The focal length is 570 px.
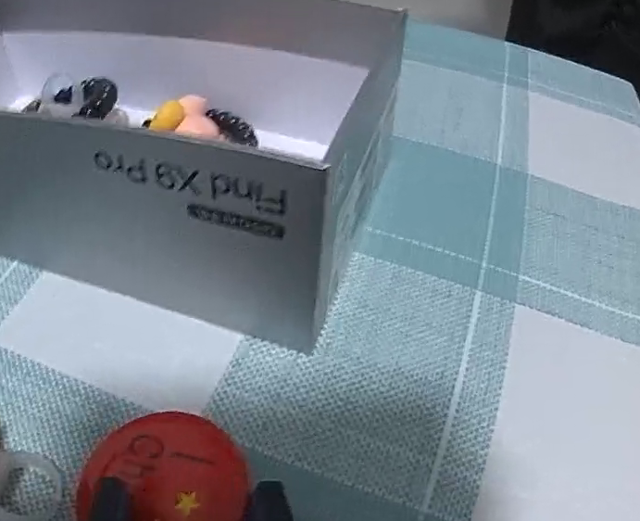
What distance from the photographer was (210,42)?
201mm

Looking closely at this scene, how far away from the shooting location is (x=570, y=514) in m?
0.128

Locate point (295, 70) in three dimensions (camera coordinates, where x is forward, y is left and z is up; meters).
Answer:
(0.201, 0.006, 0.069)

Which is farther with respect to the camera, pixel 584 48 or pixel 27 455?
pixel 584 48

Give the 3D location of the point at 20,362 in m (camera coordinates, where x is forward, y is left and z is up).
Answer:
(0.145, 0.085, -0.028)

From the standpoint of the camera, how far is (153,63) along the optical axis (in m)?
0.214

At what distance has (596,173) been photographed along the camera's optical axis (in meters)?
0.226

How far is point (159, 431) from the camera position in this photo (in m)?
0.117

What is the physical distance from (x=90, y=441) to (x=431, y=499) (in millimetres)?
87

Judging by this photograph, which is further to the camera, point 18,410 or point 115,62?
point 115,62

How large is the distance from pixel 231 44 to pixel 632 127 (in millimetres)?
201

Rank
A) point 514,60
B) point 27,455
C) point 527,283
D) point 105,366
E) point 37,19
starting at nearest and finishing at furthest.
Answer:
point 27,455, point 105,366, point 527,283, point 37,19, point 514,60

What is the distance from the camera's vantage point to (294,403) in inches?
5.68

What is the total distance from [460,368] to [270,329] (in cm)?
5.4

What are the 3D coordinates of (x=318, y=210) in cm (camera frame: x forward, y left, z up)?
(11.7, 0.0, 1.0)

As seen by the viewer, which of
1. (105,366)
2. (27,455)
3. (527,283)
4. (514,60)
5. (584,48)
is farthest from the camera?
(584,48)

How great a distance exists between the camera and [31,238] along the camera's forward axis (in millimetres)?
158

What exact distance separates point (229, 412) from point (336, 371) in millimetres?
31

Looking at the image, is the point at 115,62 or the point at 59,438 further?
the point at 115,62

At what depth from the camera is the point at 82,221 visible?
144 millimetres

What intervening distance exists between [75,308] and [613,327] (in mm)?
171

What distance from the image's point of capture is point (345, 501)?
12.7 centimetres

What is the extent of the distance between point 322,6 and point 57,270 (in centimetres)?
12.3
